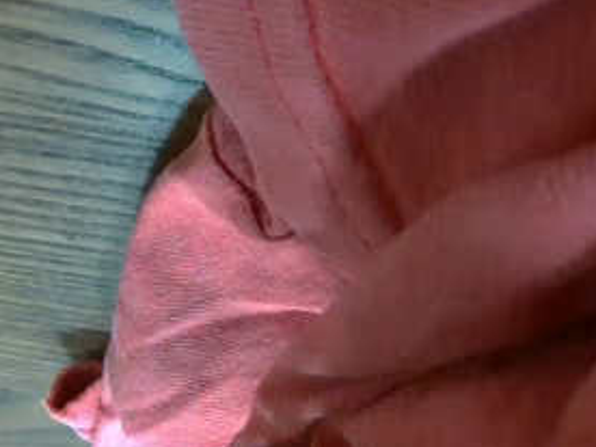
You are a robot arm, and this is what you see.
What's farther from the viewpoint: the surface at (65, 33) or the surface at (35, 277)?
The surface at (35, 277).

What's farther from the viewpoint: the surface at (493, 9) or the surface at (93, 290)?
The surface at (93, 290).

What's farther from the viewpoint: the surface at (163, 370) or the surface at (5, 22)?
The surface at (163, 370).

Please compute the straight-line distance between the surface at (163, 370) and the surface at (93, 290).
2.0 cm.

